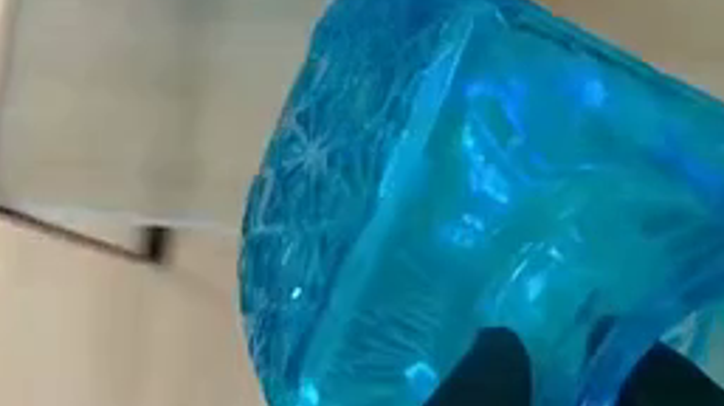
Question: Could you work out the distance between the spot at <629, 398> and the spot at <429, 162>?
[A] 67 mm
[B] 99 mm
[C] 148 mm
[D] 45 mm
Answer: D

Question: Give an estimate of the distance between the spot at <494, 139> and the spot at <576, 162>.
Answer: 11 mm

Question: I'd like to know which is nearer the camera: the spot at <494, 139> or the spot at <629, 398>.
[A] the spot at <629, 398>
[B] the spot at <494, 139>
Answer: A

